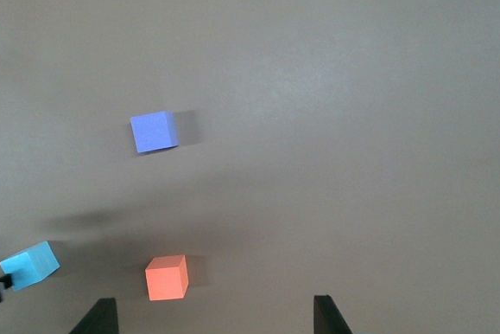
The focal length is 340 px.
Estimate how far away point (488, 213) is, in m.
0.625
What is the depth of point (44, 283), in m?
0.670
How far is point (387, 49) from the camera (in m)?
0.580
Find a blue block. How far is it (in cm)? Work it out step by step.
Position in the image: (29, 266)
Edges: (22, 251), (37, 281)
Apparent size = sqrt((37 - 22)^2 + (281 - 251)^2) = 34 px
Physical size ≈ 6.0 cm
Distance from the camera = focal length * physical size / apparent size = 340 * 6.0 / 34 = 60.0 cm
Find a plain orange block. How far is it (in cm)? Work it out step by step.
Position in the image: (165, 272)
Edges: (164, 257), (169, 298)
Apparent size = sqrt((169 - 164)^2 + (298 - 257)^2) = 41 px
Physical size ≈ 7.5 cm
Distance from the camera = focal length * physical size / apparent size = 340 * 7.5 / 41 = 62.2 cm
